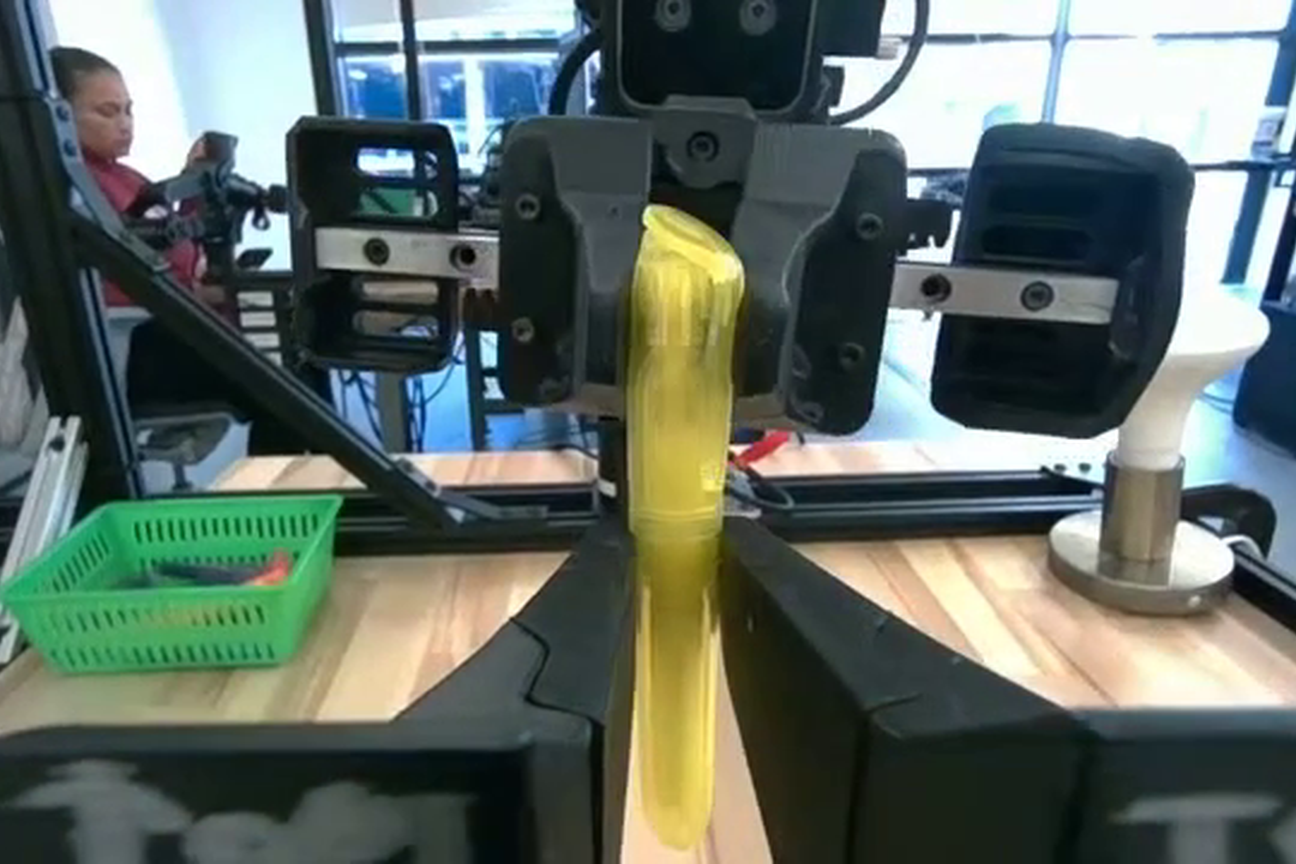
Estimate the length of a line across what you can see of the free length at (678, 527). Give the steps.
True size ≈ 1.2 cm
Edges: (630, 524), (721, 530)
Apparent size = √((721 - 630)² + (530 - 524)²) = 91 px
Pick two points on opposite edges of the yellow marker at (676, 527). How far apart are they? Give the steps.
True size ≈ 1.2 cm
Edges: (629, 524), (720, 530)
Apparent size = √((720 - 629)² + (530 - 524)²) = 91 px
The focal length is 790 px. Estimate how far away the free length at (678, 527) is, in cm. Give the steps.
Distance from the camera = focal length × true size / apparent size = 790 × 1.2 / 91 = 10.4 cm
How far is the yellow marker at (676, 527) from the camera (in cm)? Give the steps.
Distance from the camera = focal length × true size / apparent size = 790 × 1.2 / 91 = 10.4 cm
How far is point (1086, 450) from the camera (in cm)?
63.3
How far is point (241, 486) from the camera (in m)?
0.647
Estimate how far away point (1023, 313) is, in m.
0.167
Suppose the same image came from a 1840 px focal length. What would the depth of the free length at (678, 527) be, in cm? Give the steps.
Distance from the camera = focal length × true size / apparent size = 1840 × 1.2 / 91 = 24.3 cm
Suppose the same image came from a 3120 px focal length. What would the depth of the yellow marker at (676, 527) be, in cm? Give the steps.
Distance from the camera = focal length × true size / apparent size = 3120 × 1.2 / 91 = 41.1 cm
